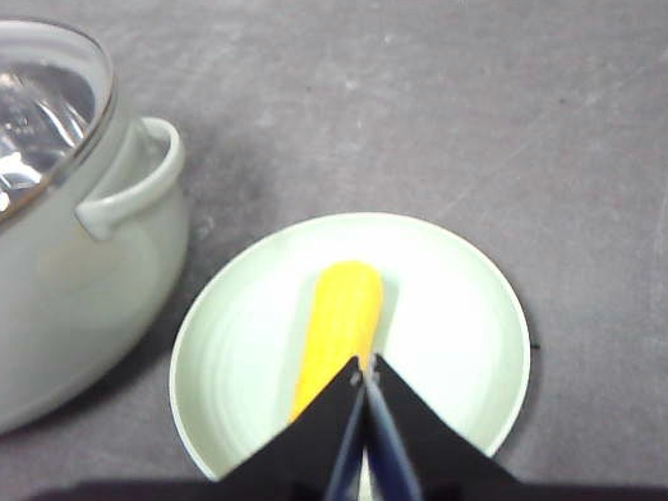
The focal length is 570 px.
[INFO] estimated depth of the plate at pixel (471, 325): 0.342 meters
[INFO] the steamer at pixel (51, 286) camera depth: 0.287 meters
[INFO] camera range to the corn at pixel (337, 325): 0.316 meters
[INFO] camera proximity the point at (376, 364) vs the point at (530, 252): The point at (376, 364)
